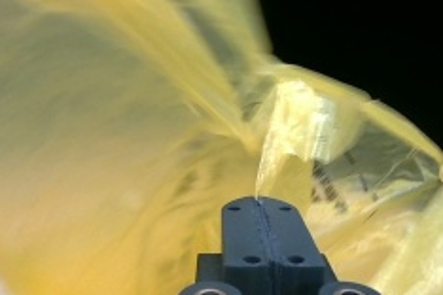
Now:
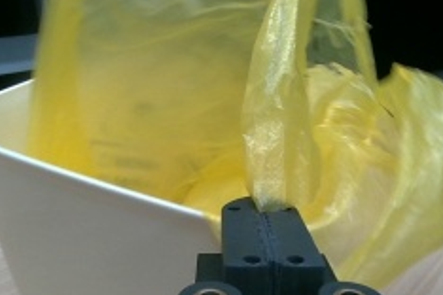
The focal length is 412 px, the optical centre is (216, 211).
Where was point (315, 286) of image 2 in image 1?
on the gripper
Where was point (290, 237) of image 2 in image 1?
on the gripper
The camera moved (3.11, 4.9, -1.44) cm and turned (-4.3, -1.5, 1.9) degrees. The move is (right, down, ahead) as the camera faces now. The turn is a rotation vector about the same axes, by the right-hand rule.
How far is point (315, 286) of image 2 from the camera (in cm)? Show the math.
In image 1: it moves with the camera, so can't triangulate
Depth ≈ 7.7 cm
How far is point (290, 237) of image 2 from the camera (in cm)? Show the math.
In image 1: it moves with the camera, so can't triangulate
Depth ≈ 8.7 cm
